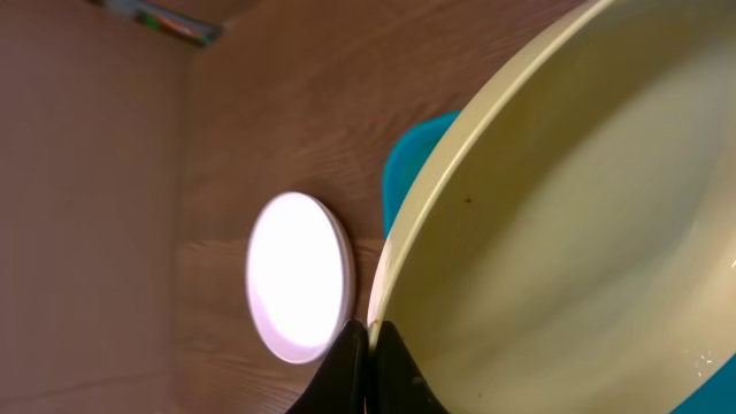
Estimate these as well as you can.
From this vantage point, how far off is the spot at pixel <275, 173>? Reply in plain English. The z-distance from the camera to the spot at pixel <275, 173> is 507 mm.
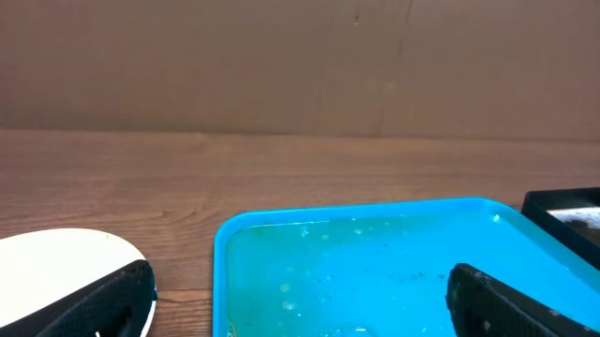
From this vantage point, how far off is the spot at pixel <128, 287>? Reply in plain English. The z-distance from the camera to the spot at pixel <128, 287> is 82 mm.
